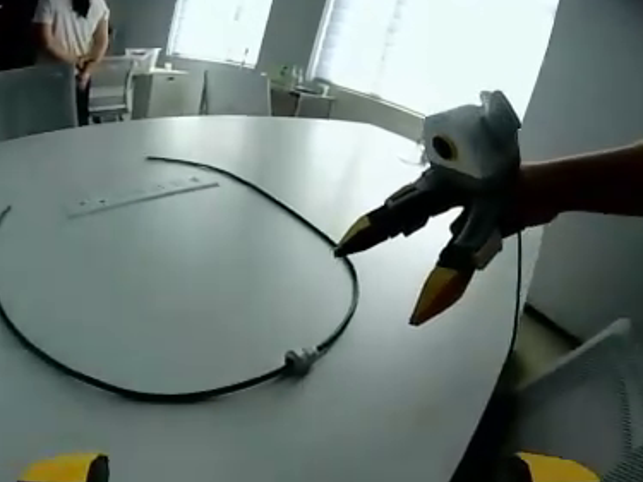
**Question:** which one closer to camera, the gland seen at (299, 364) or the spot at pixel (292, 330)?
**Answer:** the gland seen at (299, 364)

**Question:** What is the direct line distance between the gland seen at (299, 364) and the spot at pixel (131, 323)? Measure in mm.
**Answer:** about 169 mm

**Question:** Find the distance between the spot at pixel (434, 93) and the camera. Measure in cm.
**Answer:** about 234.1 cm

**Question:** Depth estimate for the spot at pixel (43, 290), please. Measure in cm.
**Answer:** about 30.7 cm

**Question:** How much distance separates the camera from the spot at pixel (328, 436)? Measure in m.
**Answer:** about 0.262 m

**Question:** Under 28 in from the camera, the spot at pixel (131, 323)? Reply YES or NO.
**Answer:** YES

